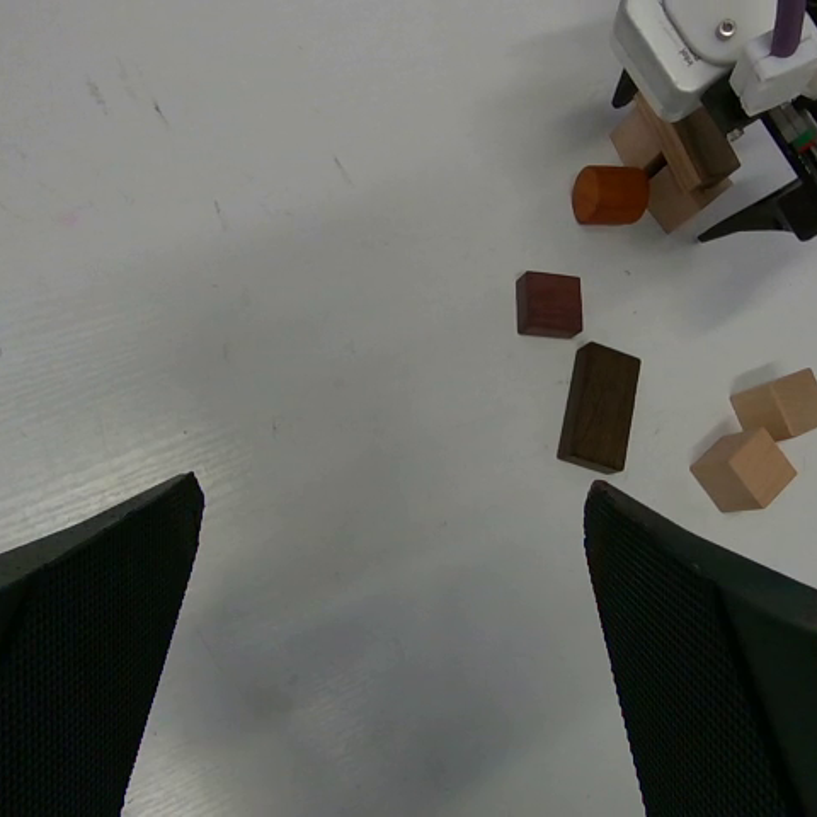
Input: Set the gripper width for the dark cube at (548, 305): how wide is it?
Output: 33 millimetres wide.
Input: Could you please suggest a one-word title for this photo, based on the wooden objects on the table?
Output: Blocks
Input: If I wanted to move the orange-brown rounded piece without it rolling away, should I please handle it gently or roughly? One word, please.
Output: Gently
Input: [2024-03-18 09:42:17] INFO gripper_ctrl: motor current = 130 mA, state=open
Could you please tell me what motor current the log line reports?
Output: 130 mA
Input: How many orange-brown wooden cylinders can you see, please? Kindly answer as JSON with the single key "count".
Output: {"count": 1}
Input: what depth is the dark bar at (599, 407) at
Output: Approximately 322 millimetres.
